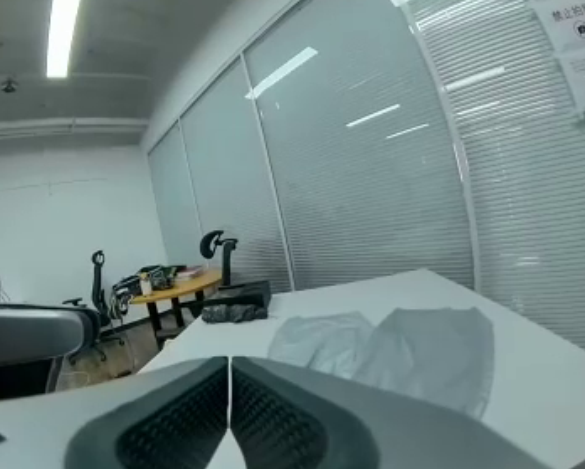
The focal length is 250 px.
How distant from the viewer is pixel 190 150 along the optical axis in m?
2.218

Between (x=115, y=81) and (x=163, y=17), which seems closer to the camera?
(x=163, y=17)

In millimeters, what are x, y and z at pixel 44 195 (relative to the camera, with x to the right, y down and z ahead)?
(-2751, -432, 1995)

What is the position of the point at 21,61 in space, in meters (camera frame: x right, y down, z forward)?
(-2.828, -1.934, 1.421)

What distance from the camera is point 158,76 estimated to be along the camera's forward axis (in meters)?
2.330

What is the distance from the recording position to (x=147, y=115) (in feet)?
8.686

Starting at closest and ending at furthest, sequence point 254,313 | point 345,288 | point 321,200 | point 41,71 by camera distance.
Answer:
point 254,313 < point 345,288 < point 321,200 < point 41,71

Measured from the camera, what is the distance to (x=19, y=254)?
1.753m

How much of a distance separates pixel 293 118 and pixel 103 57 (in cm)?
268.3

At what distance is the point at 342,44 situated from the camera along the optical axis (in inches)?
46.58

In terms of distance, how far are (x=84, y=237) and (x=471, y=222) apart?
3400mm

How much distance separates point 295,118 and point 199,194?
1236 mm

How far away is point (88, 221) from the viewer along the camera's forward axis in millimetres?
2359

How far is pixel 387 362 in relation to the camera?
0.513 meters

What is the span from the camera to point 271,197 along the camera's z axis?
1712mm

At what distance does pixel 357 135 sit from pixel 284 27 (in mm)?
870

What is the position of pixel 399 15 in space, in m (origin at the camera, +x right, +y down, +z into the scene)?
(0.558, -1.013, 0.977)

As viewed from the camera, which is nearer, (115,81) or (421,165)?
(421,165)

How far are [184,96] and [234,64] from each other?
0.756 metres

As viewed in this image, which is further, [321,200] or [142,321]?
[142,321]

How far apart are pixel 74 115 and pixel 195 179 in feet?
6.204

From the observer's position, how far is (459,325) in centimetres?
58.7

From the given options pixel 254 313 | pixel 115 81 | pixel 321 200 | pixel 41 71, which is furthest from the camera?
pixel 115 81
